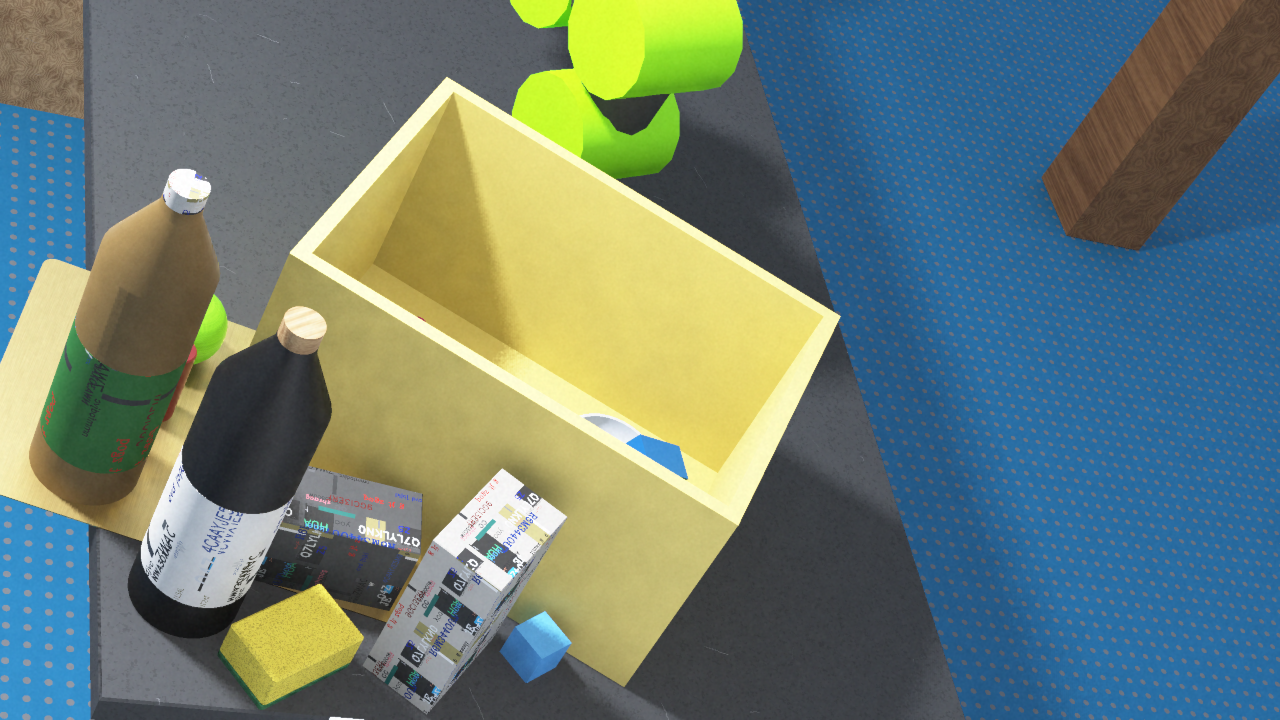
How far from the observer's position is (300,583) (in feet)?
5.638

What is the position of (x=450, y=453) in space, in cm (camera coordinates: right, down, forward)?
(-15.0, 7.4, 171.6)

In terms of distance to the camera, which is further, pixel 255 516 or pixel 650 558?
pixel 650 558

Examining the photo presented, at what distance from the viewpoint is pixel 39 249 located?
3.152 meters

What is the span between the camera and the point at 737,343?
1925 mm

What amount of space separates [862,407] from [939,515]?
4.733 feet

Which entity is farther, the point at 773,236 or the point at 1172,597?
the point at 1172,597

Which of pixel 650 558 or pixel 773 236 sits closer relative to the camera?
pixel 650 558

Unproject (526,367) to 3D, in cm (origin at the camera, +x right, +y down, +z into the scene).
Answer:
(-10.5, 0.7, 200.6)

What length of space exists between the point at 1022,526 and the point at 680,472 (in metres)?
1.859

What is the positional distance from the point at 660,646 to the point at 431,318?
382 mm

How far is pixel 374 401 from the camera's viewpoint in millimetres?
1712

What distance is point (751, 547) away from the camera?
1973 millimetres

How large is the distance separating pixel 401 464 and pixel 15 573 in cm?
119.6

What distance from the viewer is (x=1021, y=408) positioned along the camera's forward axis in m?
3.867

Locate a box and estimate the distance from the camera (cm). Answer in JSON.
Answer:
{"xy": [463, 590], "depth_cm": 160.7}

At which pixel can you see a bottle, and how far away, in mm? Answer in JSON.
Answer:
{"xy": [233, 481], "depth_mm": 1528}

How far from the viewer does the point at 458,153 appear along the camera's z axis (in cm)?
191.2

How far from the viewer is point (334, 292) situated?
166.3cm
